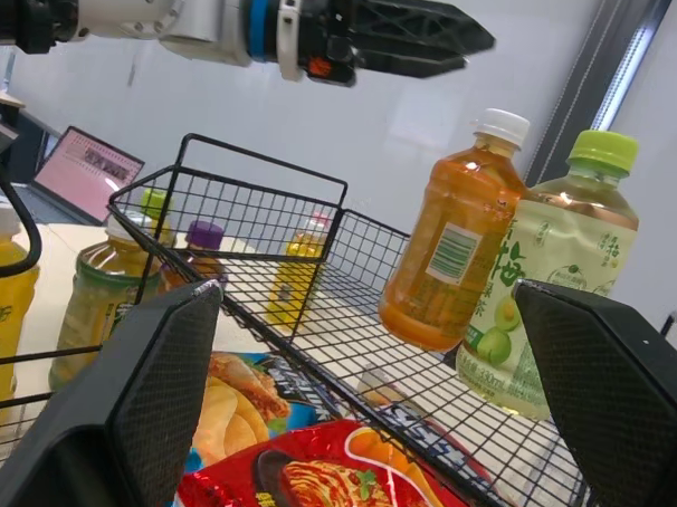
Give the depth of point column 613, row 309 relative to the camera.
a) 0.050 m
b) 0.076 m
b
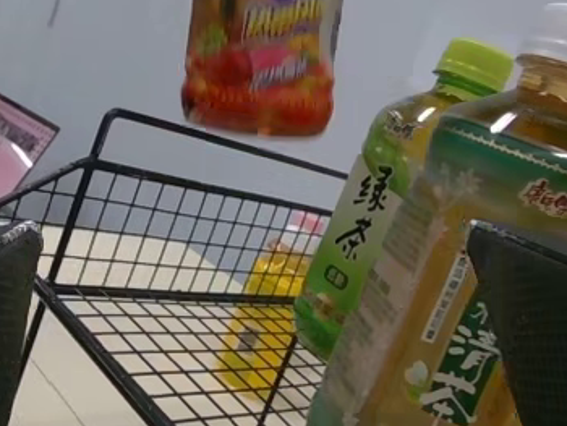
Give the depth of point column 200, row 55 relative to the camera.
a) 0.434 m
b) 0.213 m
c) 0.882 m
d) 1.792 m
b
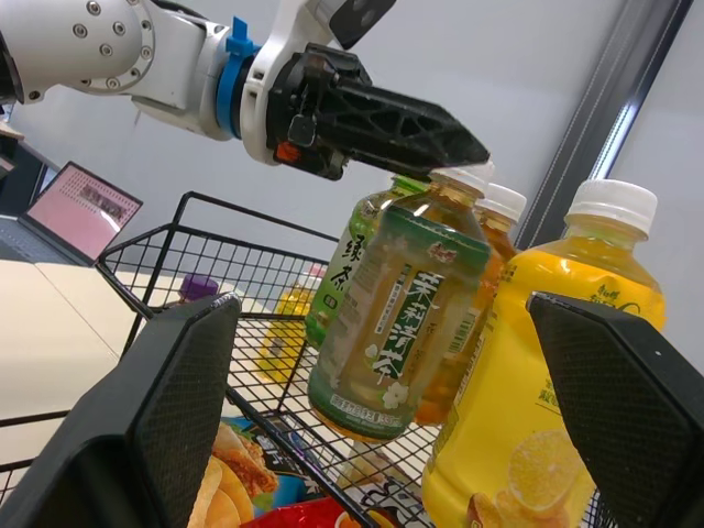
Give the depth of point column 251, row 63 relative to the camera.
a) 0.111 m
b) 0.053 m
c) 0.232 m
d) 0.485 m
c
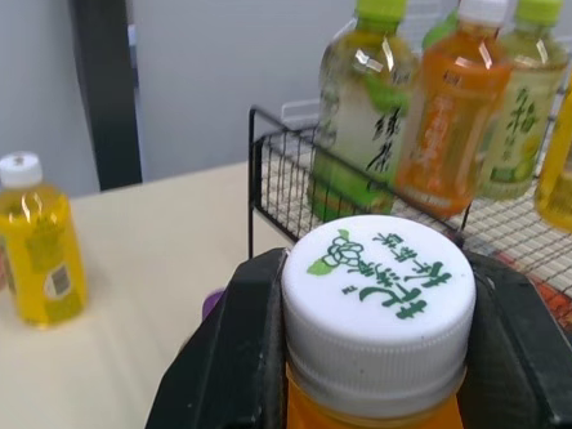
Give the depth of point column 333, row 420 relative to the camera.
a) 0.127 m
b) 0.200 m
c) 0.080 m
c
